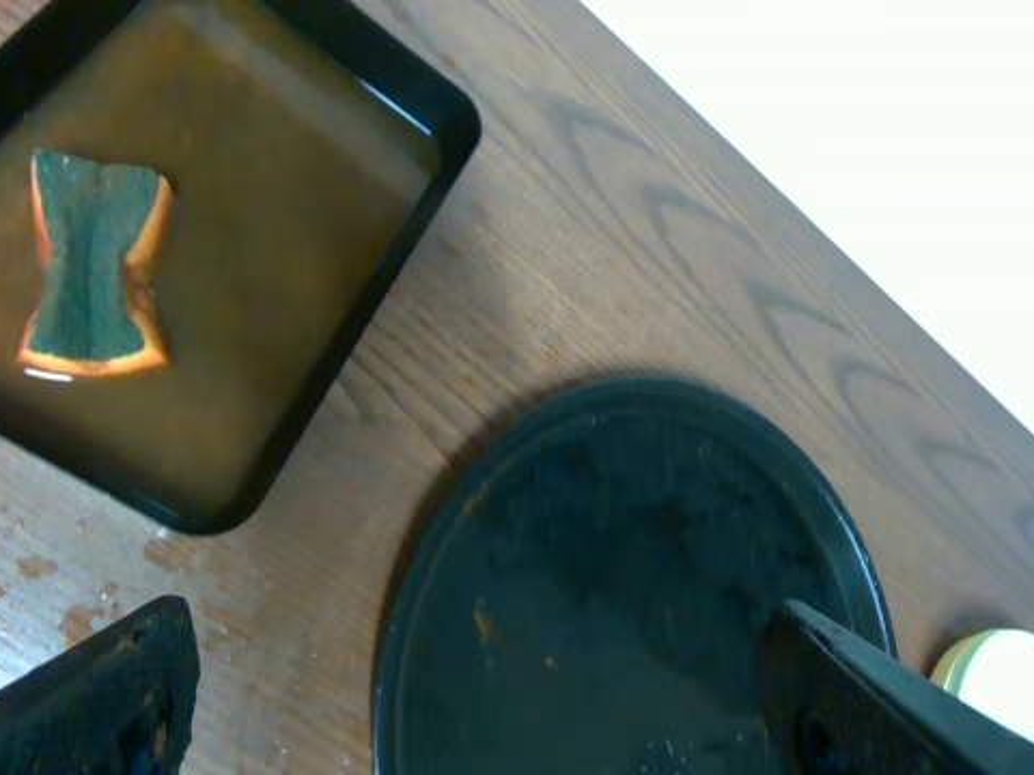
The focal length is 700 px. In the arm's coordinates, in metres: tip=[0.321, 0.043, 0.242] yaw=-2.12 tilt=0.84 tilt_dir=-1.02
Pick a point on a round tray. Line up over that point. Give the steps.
Round tray: pixel (647, 517)
Spot straight below the gripper: (219, 593)
Gap right in the picture ≈ 0.239 m
Gap up in the picture ≈ 0.044 m
Picture right, in the arm's axes = (cos(yaw), sin(yaw)) = (cos(-2.12), sin(-2.12)) = (-0.522, -0.853)
Picture up, in the arm's axes = (-sin(yaw), cos(yaw)) = (0.853, -0.522)
Move = gap right × picture right + gap up × picture up = 0.239 × (-0.522, -0.853) + 0.044 × (0.853, -0.522) = (-0.087, -0.227) m
Goal = tip + move = (0.321, 0.043) + (-0.087, -0.227) = (0.234, -0.184) m
Distance to move = √((-0.087)² + (-0.227)²) = 0.243 m
Lined up already (within 0.02 m)? 0.243 ≥ 0.02, so no
